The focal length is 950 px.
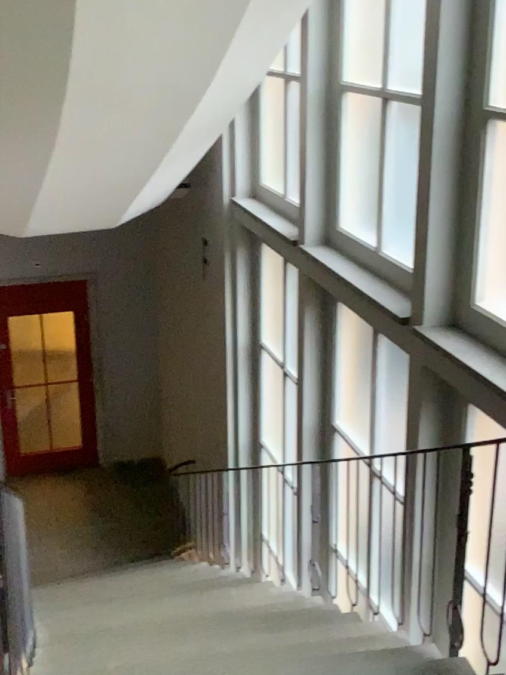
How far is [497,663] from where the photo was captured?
121 inches

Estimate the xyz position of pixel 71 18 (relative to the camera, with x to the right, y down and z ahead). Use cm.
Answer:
(-79, -139, 407)

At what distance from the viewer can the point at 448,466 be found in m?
3.73

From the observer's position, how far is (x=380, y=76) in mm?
4213

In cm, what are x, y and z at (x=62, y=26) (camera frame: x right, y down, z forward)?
(-84, -137, 414)

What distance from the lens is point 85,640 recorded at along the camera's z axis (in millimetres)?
4381

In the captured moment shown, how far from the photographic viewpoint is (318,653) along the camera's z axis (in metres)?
3.87

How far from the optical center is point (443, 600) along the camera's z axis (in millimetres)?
3636

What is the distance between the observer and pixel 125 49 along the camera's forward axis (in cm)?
446

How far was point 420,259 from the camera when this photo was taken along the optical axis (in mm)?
4225

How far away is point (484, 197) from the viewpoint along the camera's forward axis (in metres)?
4.11

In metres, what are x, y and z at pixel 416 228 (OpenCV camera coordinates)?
(0.72, -0.48, 4.20)
